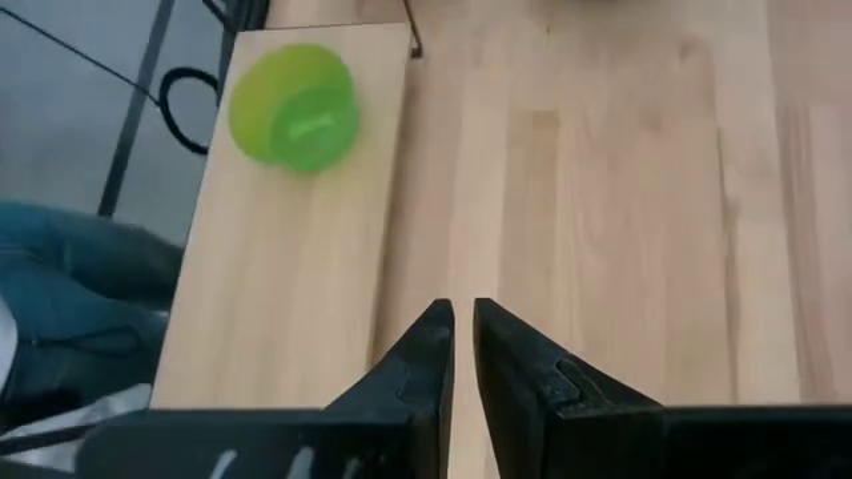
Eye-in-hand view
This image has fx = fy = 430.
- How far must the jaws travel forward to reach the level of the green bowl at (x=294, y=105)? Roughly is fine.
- The green bowl at (x=294, y=105) is 35 cm ahead.
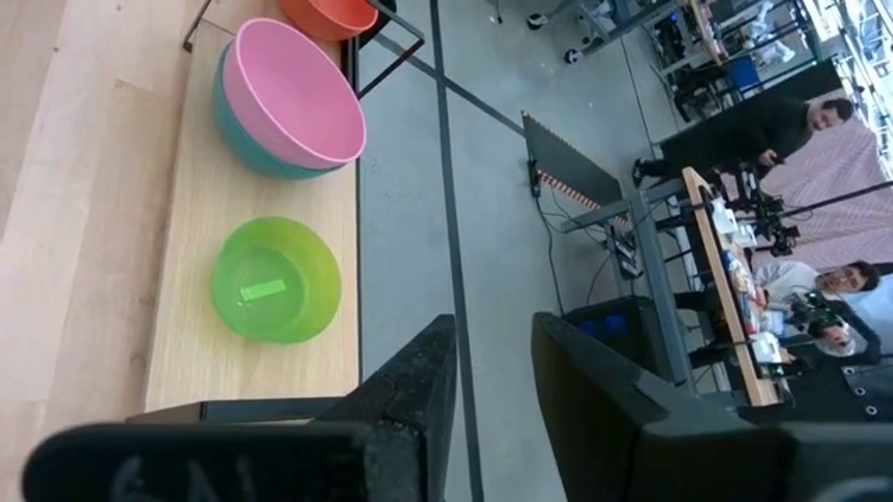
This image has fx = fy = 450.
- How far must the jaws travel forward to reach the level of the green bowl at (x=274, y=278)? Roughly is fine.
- The green bowl at (x=274, y=278) is 31 cm ahead.
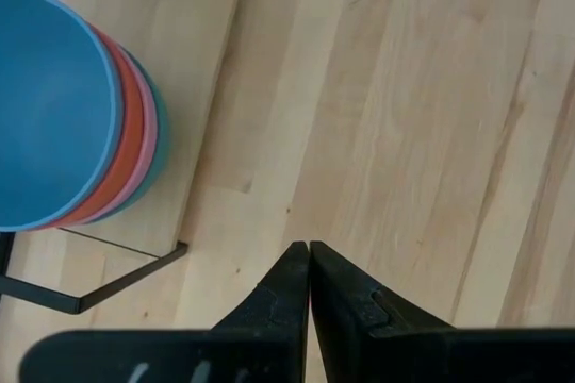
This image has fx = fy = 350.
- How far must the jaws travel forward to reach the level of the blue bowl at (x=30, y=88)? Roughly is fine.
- The blue bowl at (x=30, y=88) is 18 cm ahead.
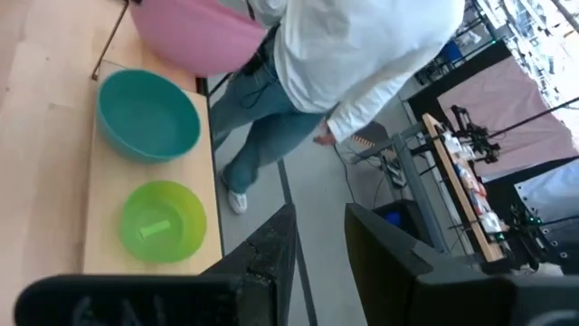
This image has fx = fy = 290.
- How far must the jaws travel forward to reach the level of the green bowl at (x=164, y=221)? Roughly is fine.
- The green bowl at (x=164, y=221) is 29 cm ahead.
